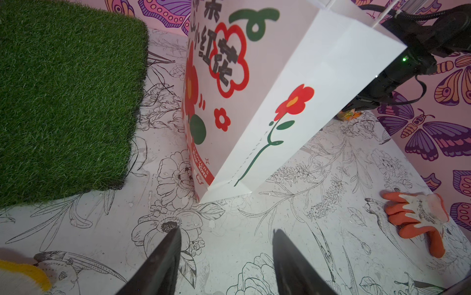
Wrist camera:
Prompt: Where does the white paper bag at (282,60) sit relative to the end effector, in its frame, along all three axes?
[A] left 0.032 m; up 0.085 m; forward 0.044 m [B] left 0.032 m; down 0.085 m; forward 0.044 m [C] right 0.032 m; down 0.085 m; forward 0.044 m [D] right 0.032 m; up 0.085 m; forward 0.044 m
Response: [D]

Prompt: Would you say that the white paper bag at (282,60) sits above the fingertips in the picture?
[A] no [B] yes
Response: [B]

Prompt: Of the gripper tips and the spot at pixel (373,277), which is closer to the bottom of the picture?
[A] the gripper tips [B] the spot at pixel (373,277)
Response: [B]

